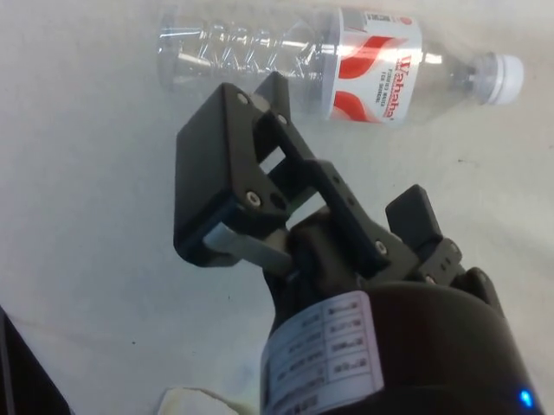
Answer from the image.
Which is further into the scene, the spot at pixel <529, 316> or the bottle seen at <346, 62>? The spot at pixel <529, 316> is the farther one.
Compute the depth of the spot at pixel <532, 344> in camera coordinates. Its depth is about 0.559 metres.
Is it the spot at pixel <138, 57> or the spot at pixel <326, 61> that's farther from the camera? Looks like the spot at pixel <138, 57>.
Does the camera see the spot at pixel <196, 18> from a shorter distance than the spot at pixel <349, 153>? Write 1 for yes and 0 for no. 1
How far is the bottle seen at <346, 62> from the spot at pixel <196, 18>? It's about 0.112 metres.
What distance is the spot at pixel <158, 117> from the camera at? The depth is 0.401 metres.
